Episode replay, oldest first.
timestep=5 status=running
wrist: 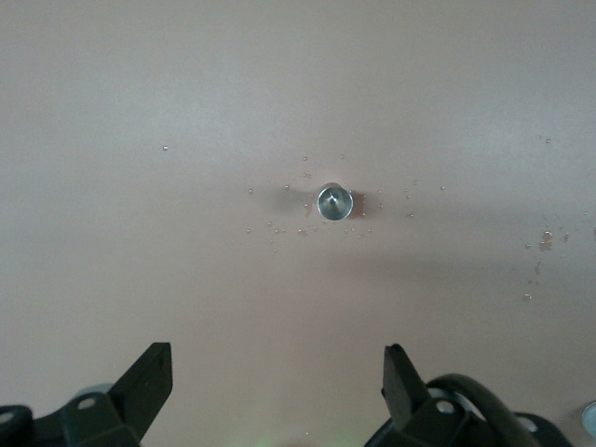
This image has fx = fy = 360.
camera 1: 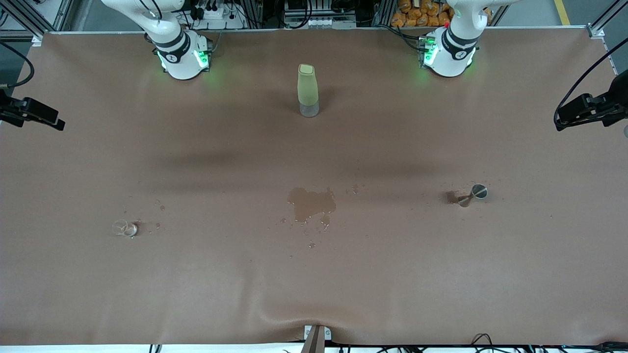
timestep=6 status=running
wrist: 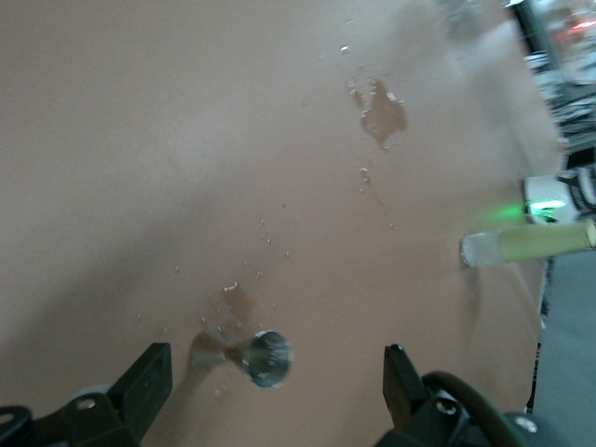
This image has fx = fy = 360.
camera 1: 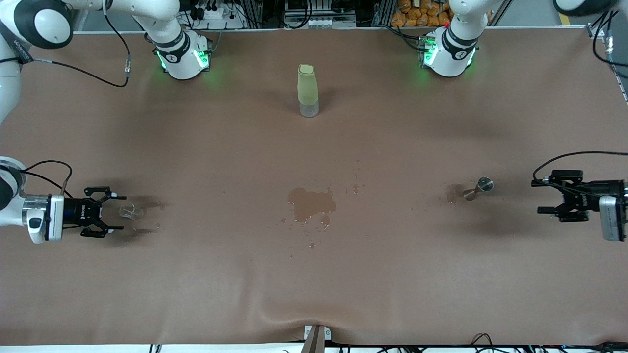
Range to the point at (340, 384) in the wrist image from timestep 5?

67.4 centimeters or so.

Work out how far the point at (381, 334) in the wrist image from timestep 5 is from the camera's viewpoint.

The depth is 65.3 centimeters.

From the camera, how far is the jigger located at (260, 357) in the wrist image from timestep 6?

Around 30.4 centimeters.

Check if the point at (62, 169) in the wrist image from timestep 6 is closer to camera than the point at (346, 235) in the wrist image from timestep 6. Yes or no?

Yes

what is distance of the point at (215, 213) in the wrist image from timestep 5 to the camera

The camera is 62.5 centimeters from the point at (215, 213) in the wrist image from timestep 5.

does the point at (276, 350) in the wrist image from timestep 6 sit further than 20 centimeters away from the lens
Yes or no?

Yes

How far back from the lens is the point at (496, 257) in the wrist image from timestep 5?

It's about 61.8 centimeters away.

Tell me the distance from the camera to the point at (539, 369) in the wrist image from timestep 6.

95.7 centimeters, roughly.

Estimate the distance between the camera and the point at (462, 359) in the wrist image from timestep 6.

Roughly 71.6 centimeters from the viewpoint.

